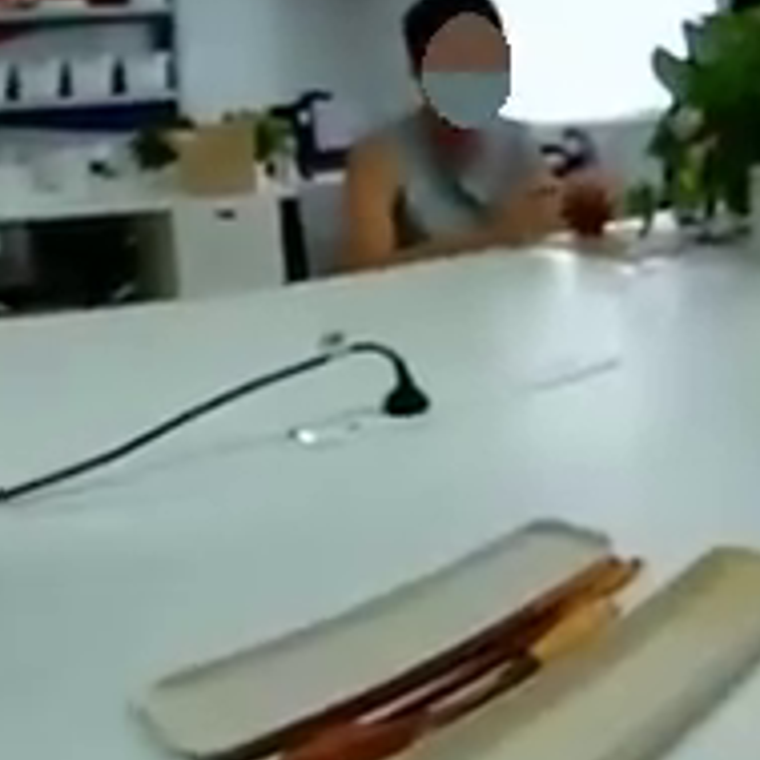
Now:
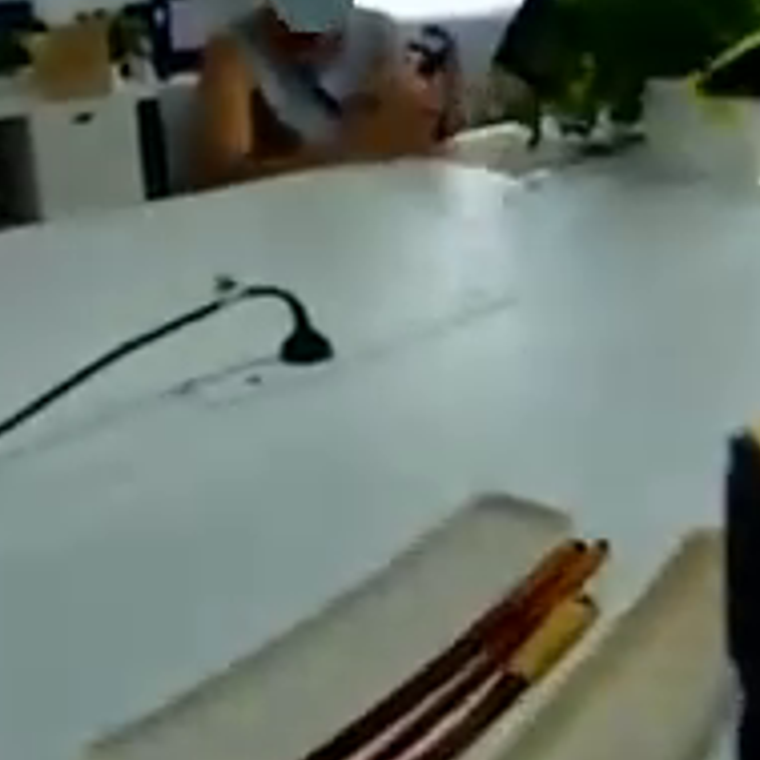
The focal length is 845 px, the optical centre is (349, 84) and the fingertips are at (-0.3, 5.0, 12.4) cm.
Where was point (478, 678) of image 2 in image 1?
[506, 655]
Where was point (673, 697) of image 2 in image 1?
[669, 678]
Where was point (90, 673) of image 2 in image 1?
[163, 632]
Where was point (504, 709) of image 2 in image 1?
[521, 679]
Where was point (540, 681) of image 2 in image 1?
[553, 661]
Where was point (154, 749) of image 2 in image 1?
[215, 686]
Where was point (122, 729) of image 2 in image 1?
[190, 670]
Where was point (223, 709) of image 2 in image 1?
[277, 663]
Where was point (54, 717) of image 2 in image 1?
[126, 661]
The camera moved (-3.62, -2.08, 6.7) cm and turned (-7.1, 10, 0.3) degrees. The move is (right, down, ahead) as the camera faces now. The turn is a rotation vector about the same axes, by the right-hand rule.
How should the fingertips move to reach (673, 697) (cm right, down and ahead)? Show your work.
Same point in image 1: (669, 678)
Lens distortion: too large to triangulate
Depth by eye ≈ 22.2 cm
Right of the camera ≈ 11.4 cm
Down from the camera ≈ 21.5 cm
Offset = (right, down, depth) - fingertips = (11.4, 21.5, 22.2) - (-0.3, 5.0, 12.4) = (11.7, 16.5, 9.8) cm
Would the fingertips close on that exact spot? no
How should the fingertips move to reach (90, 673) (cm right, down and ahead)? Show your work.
Same point in image 1: (163, 632)
Lens distortion: too large to triangulate
Depth by eye ≈ 26.0 cm
Right of the camera ≈ -10.2 cm
Down from the camera ≈ 23.1 cm
Offset = (right, down, depth) - fingertips = (-10.2, 23.1, 26.0) - (-0.3, 5.0, 12.4) = (-9.9, 18.1, 13.6) cm
Would the fingertips close on that exact spot? no
